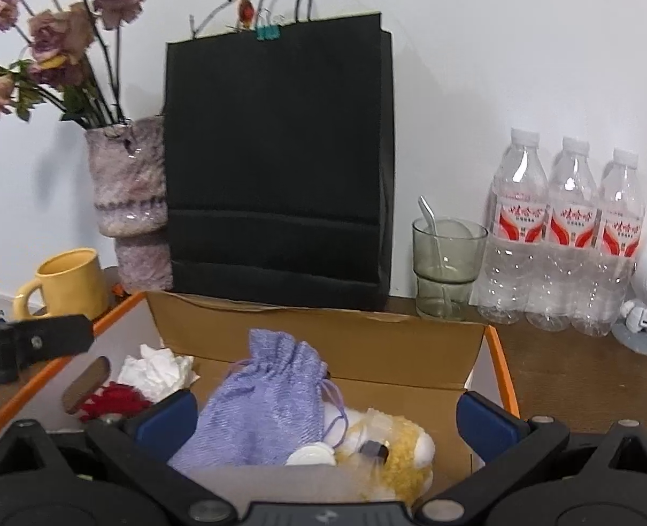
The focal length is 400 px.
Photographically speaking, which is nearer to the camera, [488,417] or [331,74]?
[488,417]

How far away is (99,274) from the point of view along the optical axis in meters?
0.472

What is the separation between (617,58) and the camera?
325mm

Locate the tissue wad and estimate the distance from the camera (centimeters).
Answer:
(156, 369), 32.2 centimeters

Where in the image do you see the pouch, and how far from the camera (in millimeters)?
(269, 404), 238 millimeters

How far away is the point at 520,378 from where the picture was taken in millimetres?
347

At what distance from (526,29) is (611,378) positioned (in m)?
0.398

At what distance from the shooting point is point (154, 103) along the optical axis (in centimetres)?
52.7

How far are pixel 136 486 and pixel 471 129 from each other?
0.463 metres

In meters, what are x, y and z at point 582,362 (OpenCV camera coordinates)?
(0.284, 0.103, 0.359)

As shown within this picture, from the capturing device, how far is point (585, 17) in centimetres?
32.2

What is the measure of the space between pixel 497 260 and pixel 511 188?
0.277 feet

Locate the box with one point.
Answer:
(322,337)

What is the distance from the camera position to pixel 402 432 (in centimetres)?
21.5

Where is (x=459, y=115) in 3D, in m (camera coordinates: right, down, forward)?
(0.156, -0.174, 0.422)

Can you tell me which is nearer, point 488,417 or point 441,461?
point 488,417

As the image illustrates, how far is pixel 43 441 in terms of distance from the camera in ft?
0.208

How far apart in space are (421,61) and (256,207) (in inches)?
9.98

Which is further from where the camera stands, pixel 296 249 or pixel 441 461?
pixel 296 249

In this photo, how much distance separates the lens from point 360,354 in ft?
1.112
